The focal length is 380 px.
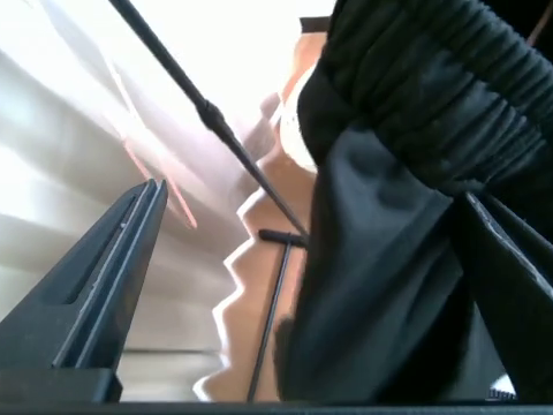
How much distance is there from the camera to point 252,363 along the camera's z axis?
1.264m

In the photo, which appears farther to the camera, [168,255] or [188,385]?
[188,385]

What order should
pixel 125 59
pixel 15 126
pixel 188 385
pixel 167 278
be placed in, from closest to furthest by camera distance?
pixel 15 126 → pixel 125 59 → pixel 167 278 → pixel 188 385

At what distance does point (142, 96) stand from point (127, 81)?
0.054 m

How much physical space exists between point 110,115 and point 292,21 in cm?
111.3

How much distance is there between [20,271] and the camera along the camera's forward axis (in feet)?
2.120

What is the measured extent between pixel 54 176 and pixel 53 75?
0.180 m

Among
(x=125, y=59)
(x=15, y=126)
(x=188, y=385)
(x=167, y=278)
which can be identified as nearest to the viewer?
(x=15, y=126)

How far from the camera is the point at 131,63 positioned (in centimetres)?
79.8

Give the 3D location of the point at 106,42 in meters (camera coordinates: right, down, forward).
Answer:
(-0.331, -0.322, 0.730)

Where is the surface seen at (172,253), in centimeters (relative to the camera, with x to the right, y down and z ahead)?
(-28.3, 12.4, 102.3)

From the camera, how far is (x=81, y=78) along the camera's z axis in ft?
2.254

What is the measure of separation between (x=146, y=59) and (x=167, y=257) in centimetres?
47.9

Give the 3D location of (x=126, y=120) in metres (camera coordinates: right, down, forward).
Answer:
(-0.328, -0.190, 0.820)

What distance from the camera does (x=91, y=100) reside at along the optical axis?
702 millimetres

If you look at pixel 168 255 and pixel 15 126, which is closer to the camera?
pixel 15 126

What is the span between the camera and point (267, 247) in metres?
1.404

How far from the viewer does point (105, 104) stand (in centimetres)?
75.0

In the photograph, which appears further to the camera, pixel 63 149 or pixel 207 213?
pixel 207 213

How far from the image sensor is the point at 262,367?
1.245 meters

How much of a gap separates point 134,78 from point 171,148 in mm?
232

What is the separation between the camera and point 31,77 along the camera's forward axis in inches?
22.82

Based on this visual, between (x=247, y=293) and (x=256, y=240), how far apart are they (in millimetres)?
200
